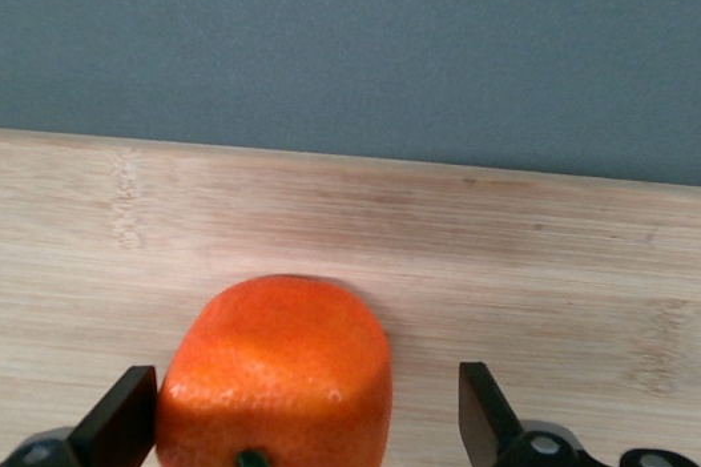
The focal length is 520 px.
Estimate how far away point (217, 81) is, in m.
0.171
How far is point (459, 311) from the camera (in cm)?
17.3
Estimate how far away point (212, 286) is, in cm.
17.6
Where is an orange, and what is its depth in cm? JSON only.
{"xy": [276, 395], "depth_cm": 13.0}
